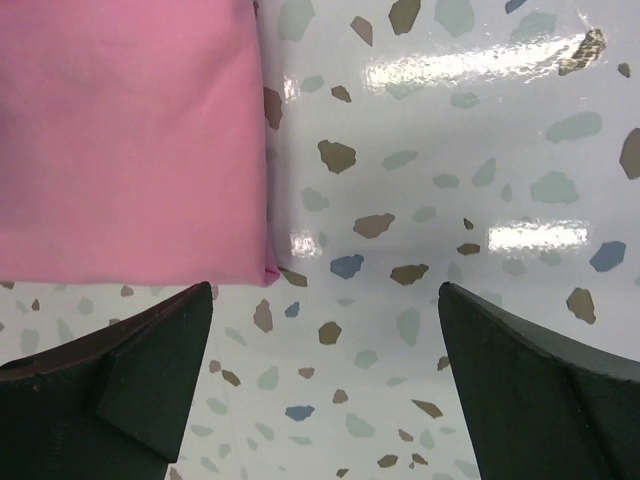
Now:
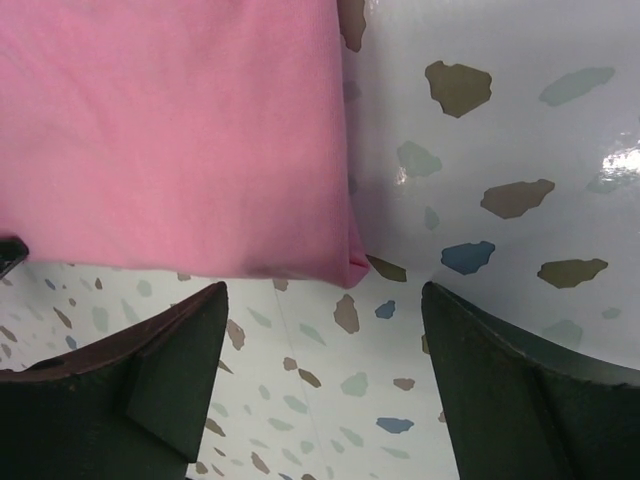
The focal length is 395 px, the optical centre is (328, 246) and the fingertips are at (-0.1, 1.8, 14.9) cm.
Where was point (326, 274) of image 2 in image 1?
[250, 277]
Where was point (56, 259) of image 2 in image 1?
[5, 279]
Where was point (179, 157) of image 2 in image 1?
[143, 192]
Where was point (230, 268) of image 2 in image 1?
[175, 277]
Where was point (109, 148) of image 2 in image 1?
[80, 181]
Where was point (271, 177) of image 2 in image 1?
[213, 207]
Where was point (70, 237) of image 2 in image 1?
[23, 258]
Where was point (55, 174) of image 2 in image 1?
[22, 203]
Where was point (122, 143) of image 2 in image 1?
[94, 180]
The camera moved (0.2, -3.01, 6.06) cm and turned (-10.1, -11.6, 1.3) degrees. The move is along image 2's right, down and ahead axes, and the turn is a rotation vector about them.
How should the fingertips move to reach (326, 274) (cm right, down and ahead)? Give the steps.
In image 1: (250, 277)
Lens distortion: small
Without the rotation = (250, 277) rotated by (10.1, 11.6, -1.3) degrees = (331, 208)
Shift in y = 208 - 274 = -66 px
Pixels from centre = 208 - 246 = -38 px
Depth = (focal length × move down - pixels from centre × move ahead) / shift = (395 × (-3.01) - (-38) × 6.06) / (-66) = (-1188.95 - (-230.28)) / (-66) = -958.67 / (-66) = 14.5 cm
Right of the camera = (x - centre x) × depth / focal length = (326 - 328) × 14.5 / 395 = -0.1 cm
Down from the camera = (y - centre y) × depth / focal length = (274 - 246) × 14.5 / 395 = 1.0 cm
Offset = (right, down, depth) - fingertips = (-0.1, 1.0, 14.5) - (-0.1, 1.8, 14.9) = (0.0, -0.8, -0.4) cm
Between the fingers? yes
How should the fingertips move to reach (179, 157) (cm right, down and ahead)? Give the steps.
In image 1: (143, 192)
Lens distortion: small
Without the rotation = (143, 192) rotated by (10.1, 11.6, -1.3) degrees = (226, 128)
Shift in x = 226 - 179 = 47 px
Pixels from centre = 226 - 328 = -102 px
Depth = (focal length × move right - pixels from centre × move ahead) / shift = (395 × 0.2 - (-102) × 6.06) / 47 = (79 - (-618.12)) / 47 = 697.12 / 47 = 14.8 cm
Right of the camera = (x - centre x) × depth / focal length = (179 - 328) × 14.8 / 395 = -5.6 cm
Down from the camera = (y - centre y) × depth / focal length = (157 - 246) × 14.8 / 395 = -3.3 cm
Offset = (right, down, depth) - fingertips = (-5.6, -3.3, 14.8) - (-0.1, 1.8, 14.9) = (-5.5, -5.1, -0.1) cm
Between the fingers? no
